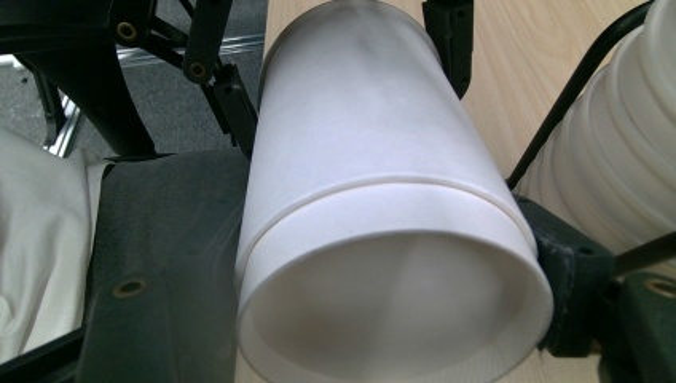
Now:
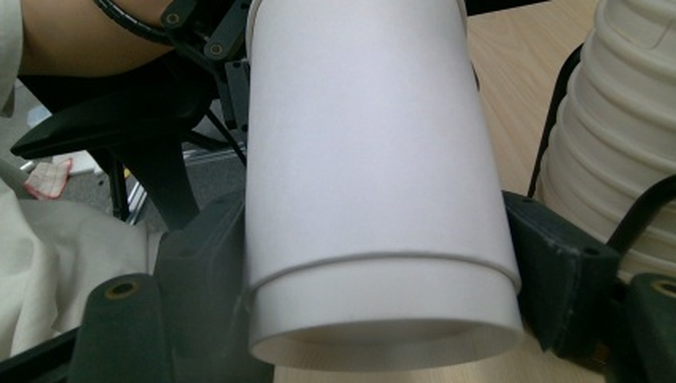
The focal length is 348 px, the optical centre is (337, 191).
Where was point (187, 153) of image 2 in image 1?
[126, 52]
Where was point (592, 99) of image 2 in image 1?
[643, 110]
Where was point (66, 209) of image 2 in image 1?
out of view
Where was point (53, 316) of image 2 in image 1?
out of view
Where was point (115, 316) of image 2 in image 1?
on the gripper
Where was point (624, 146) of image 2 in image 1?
[671, 179]
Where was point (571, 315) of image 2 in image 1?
on the gripper
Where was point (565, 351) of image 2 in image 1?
on the gripper
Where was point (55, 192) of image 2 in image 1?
out of view
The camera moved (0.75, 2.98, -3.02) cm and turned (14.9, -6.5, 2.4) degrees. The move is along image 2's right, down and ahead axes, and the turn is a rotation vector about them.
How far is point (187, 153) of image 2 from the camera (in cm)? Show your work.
In image 1: (126, 52)
Lens distortion: small
With the camera's turn undone = (126, 52) rotated by (-14.9, 6.5, -2.4) degrees = (184, 161)
Shift in y = 161 - 153 = 8 px, too small to triangulate
Estimated depth ≈ 154.5 cm
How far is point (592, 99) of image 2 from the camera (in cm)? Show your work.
In image 1: (643, 110)
Lens distortion: small
With the camera's turn undone = (643, 110) rotated by (-14.9, 6.5, -2.4) degrees = (707, 184)
Shift in x = 707 - 592 = 115 px
Pixels from centre = 707 - 337 = 370 px
Depth = (focal length · move right - pixels from centre · move ahead) / shift = (348 · 0.75 - 370 · (-3.02)) / 115 = (261 - (-1117.4)) / 115 = 1378.4 / 115 = 12.0 cm
